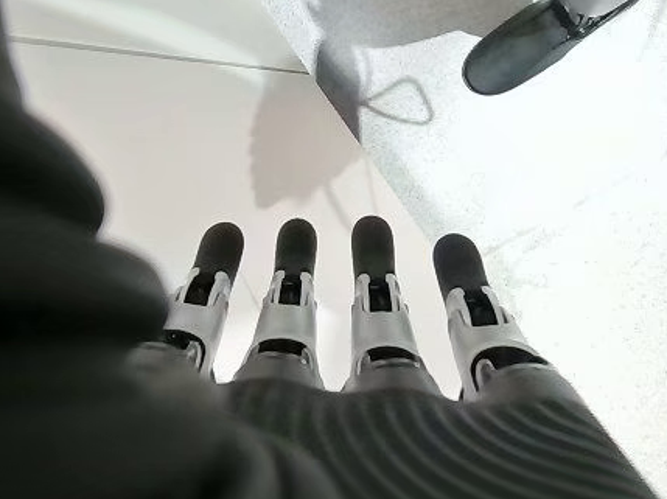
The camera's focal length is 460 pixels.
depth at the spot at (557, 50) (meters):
0.470
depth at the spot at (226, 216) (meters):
0.229
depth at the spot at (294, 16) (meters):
0.555
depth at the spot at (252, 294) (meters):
0.215
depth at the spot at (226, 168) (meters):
0.253
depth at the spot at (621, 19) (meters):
0.490
